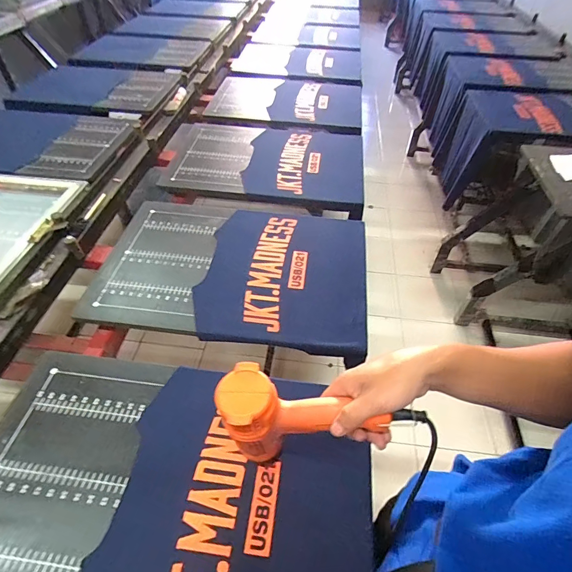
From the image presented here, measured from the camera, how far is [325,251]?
2.891 ft

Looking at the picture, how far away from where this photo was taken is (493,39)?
2040mm

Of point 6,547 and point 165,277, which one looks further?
point 165,277

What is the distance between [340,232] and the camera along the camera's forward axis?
0.909 m

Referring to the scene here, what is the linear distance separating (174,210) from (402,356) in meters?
0.804

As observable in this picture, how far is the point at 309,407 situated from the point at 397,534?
0.285 meters

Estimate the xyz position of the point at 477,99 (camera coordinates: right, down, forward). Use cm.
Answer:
(82.1, -80.1, 155.9)

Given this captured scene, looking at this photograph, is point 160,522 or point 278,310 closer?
point 160,522

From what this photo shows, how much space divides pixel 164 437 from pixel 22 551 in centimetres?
21.4

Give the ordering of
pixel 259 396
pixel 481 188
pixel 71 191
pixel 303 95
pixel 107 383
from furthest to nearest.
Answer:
pixel 481 188
pixel 303 95
pixel 71 191
pixel 107 383
pixel 259 396

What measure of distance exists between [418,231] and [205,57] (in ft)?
5.471

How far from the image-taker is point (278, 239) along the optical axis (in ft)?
3.062

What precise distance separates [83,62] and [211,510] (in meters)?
2.353

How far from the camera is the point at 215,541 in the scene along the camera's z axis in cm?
49.2

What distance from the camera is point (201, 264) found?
859mm

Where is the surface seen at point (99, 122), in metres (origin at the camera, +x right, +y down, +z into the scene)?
(-0.716, -0.628, 1.397)

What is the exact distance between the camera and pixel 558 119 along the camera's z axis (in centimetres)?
143.0

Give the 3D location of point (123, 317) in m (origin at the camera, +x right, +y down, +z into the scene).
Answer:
(-0.335, 0.064, 0.750)

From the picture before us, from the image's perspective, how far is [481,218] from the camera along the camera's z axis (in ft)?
6.334

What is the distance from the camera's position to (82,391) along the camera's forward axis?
635 mm

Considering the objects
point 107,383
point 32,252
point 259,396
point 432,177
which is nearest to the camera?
point 259,396

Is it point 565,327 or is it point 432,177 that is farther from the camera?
point 432,177

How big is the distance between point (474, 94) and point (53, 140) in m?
1.661
